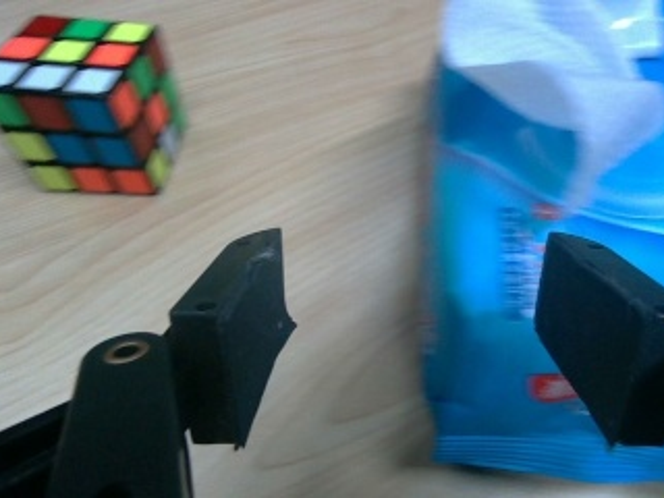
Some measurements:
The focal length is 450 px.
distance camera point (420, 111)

Around 0.262 m.

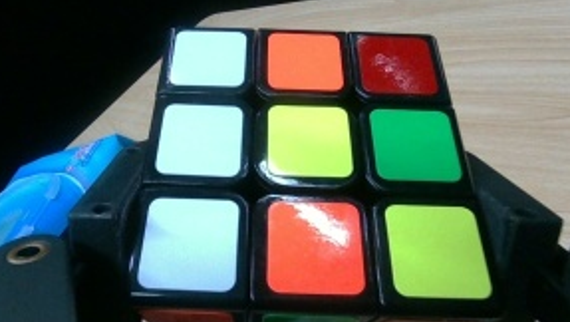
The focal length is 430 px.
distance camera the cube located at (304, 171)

Around 0.080 m.

